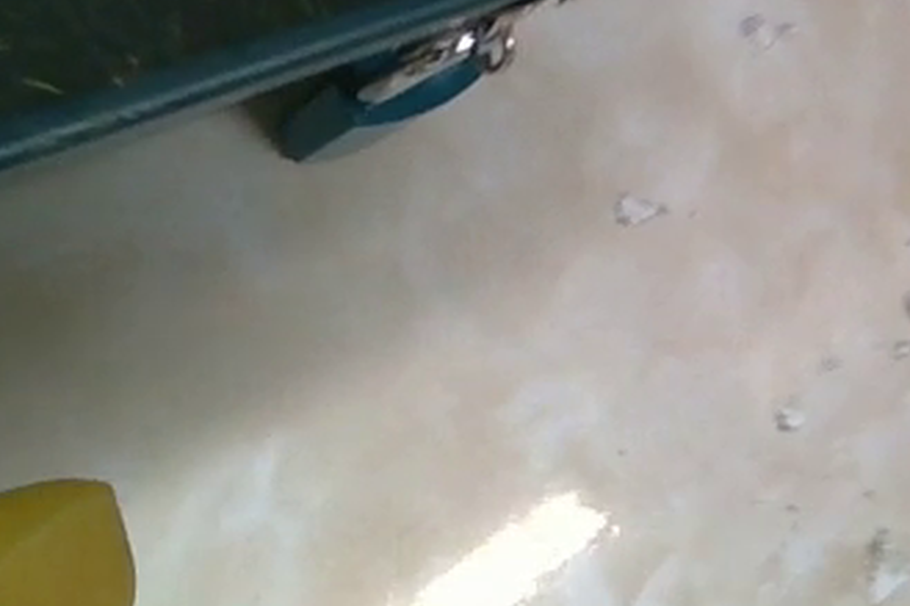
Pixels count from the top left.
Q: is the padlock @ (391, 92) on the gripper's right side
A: no
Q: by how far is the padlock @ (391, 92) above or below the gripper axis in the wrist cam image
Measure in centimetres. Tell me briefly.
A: You need 1.7 centimetres up.
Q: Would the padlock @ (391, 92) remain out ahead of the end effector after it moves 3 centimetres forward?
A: yes
